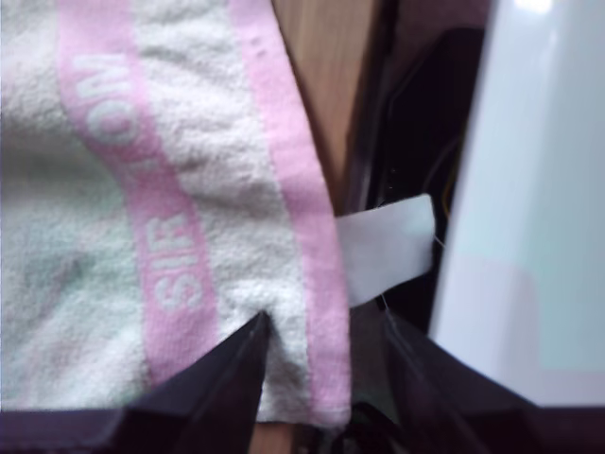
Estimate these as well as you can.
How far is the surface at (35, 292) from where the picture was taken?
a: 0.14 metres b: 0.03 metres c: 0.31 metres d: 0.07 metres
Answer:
a
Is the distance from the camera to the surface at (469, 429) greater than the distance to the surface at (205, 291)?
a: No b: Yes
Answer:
a
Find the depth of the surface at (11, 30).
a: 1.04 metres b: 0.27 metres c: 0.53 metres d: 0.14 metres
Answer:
d
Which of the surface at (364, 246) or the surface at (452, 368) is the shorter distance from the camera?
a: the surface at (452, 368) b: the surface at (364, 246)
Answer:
a
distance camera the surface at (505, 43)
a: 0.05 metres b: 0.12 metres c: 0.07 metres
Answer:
b
